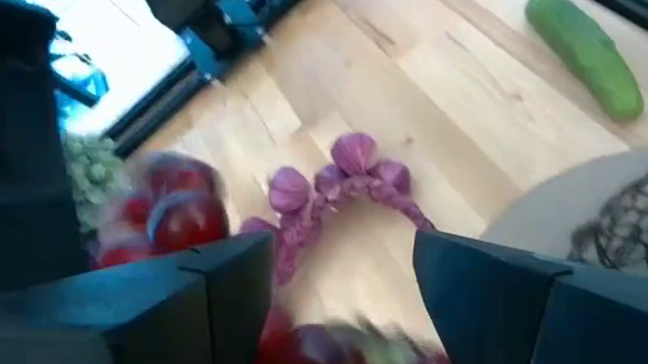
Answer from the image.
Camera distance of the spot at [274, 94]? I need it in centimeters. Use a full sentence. From the lens, the spot at [274, 94] is about 59.6 centimeters away.
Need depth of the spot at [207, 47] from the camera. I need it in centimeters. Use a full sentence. Measured from the camera, the spot at [207, 47] is 65.5 centimeters away.
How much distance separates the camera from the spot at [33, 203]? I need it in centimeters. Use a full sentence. The z-distance from the camera to the spot at [33, 203] is 7.8 centimeters.
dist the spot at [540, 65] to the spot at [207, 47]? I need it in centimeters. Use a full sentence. The straight-line distance between the spot at [540, 65] and the spot at [207, 47] is 48.4 centimeters.
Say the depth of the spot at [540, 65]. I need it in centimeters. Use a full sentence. The spot at [540, 65] lies at roughly 43.5 centimeters from the camera.
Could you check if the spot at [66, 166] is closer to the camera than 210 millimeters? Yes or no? Yes
